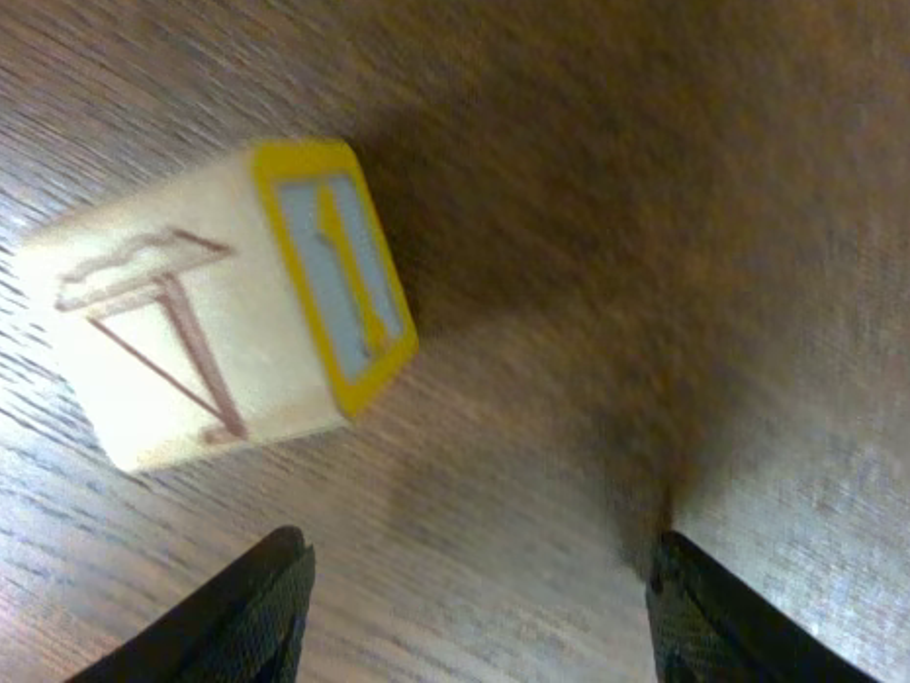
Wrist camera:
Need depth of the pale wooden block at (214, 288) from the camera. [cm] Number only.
6.2
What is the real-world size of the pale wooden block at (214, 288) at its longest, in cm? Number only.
4.0
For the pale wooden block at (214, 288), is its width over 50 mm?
no
